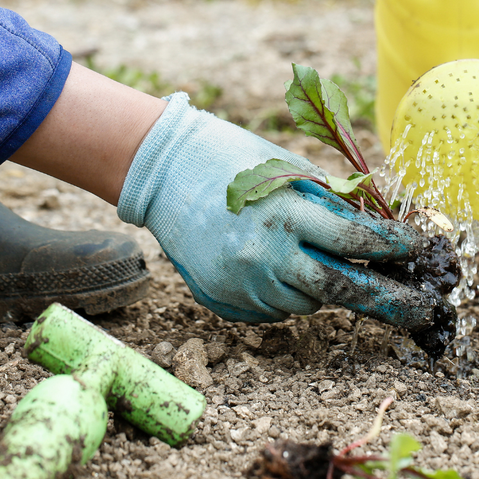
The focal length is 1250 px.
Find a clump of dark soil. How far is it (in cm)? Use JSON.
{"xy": [433, 285], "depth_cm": 74.5}
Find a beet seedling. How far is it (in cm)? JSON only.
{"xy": [357, 192], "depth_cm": 75.4}
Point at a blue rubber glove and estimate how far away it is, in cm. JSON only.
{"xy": [264, 230], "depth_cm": 71.2}
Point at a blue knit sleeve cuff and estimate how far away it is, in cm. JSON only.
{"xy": [31, 116], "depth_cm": 69.9}
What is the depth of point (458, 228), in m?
0.768
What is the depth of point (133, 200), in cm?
72.0
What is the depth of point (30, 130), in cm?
70.2
